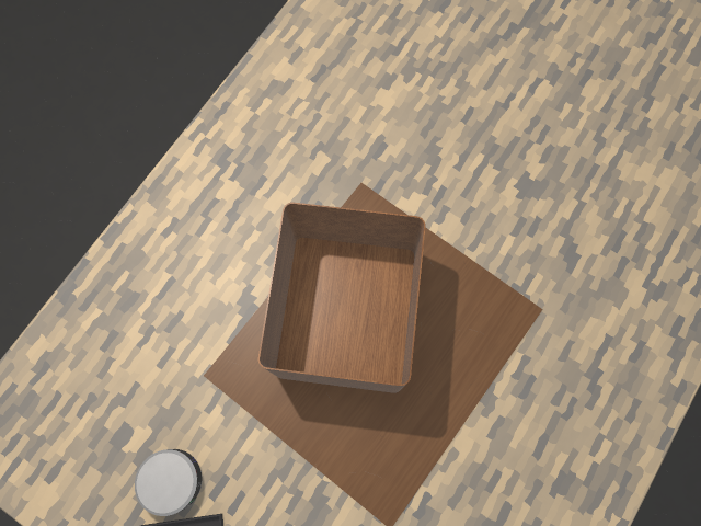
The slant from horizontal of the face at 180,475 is 0 degrees.
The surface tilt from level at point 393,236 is 90 degrees.
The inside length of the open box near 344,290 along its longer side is 21.6 cm.
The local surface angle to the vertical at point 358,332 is 90 degrees.
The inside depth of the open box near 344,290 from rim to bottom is 14.5 cm.
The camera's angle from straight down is 16 degrees.
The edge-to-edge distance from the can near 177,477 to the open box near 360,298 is 16.0 cm.
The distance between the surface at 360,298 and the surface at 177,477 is 35.6 cm.
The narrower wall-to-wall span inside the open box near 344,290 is 18.5 cm.
